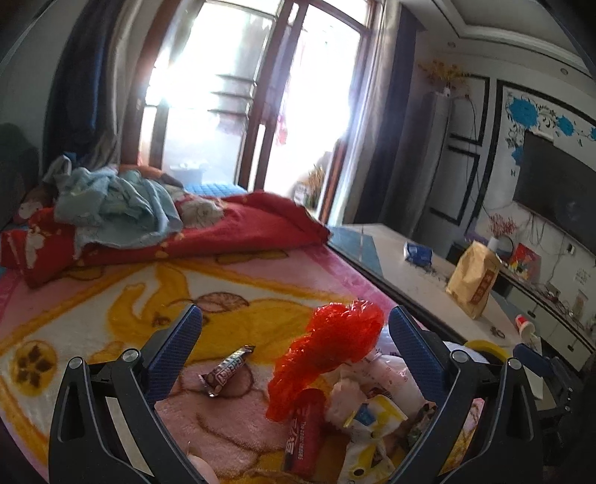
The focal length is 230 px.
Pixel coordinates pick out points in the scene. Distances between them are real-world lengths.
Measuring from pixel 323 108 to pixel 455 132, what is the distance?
1.54m

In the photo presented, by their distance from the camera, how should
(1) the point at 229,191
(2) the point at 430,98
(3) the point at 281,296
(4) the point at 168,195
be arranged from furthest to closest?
1. (2) the point at 430,98
2. (1) the point at 229,191
3. (4) the point at 168,195
4. (3) the point at 281,296

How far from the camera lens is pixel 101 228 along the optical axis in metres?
0.31

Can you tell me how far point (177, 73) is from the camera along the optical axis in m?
0.99

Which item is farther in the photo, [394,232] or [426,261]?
[394,232]

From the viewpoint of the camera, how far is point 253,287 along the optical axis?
0.38 metres

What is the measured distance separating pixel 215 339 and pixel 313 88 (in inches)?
102.82

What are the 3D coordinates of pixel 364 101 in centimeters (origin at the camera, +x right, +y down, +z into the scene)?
(57.8, -121.2, 161.1)

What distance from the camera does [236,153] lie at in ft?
4.99

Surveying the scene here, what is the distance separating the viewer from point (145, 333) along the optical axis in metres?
0.23

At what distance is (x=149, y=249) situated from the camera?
14.09 inches

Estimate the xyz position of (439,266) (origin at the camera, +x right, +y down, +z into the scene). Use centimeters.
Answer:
(78.1, 11.7, 107.4)

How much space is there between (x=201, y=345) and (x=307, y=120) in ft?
8.47

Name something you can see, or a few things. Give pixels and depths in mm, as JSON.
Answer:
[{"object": "crumpled red plastic bag", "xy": [331, 346], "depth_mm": 187}, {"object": "red wrapper", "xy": [301, 436], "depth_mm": 145}, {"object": "red quilt", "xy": [223, 231], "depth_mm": 457}, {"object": "brown candy bar wrapper", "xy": [227, 368], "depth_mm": 211}]

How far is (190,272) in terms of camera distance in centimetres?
37.2

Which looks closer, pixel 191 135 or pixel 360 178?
pixel 191 135

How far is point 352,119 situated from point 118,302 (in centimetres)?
205.5

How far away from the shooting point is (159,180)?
967mm
